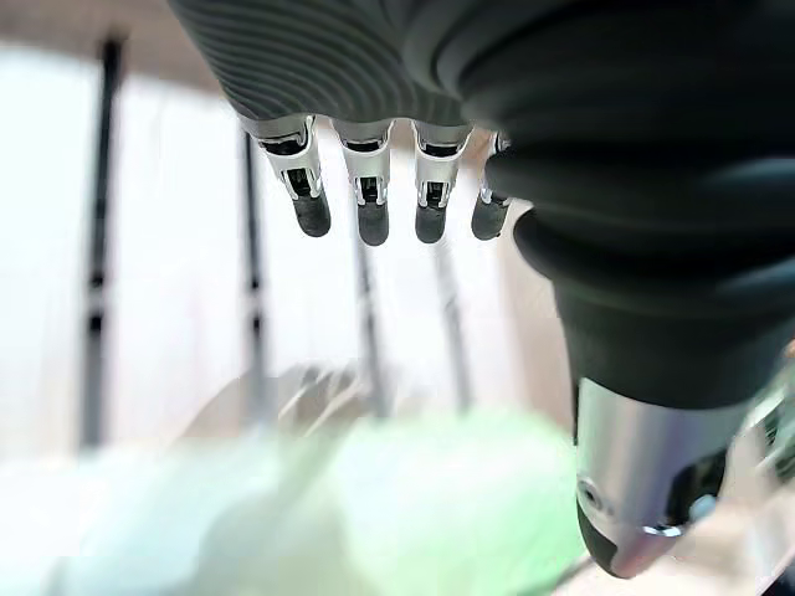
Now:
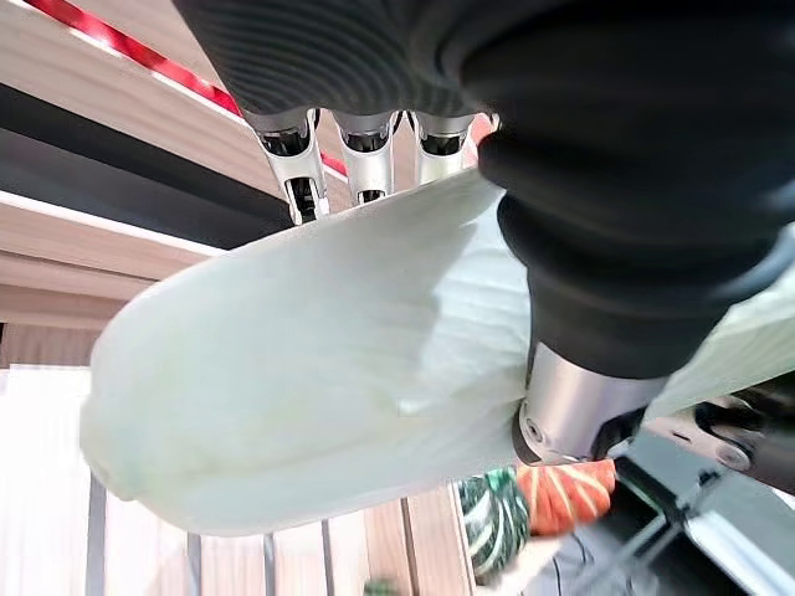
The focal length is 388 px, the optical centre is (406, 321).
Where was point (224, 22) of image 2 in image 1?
on the gripper
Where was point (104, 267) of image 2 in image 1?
out of view
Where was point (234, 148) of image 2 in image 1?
out of view
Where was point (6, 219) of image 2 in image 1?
out of view
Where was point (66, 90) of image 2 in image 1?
out of view
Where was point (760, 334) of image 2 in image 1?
out of view
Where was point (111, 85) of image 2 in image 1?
out of view
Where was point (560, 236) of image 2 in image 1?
on the gripper
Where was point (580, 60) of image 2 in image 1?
on the gripper
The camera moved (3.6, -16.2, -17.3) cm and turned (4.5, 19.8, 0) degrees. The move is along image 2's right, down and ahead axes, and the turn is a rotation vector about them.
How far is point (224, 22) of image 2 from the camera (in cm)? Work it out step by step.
Same point in image 1: it moves with the camera, so can't triangulate
Depth ≈ 6.4 cm
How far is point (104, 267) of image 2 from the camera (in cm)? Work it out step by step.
Same point in image 1: out of view, so can't triangulate
Depth ≈ 34.9 cm
